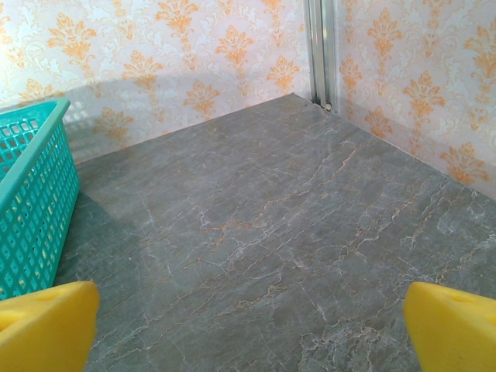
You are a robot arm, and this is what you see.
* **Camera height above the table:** 7.3in
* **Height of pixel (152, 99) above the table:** 2.1in
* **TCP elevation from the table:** 4.1in
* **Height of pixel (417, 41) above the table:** 3.5in
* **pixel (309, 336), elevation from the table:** 0.0in
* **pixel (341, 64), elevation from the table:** 1.5in
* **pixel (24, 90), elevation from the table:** 4.5in
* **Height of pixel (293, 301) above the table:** 0.0in
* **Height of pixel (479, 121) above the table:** 1.0in
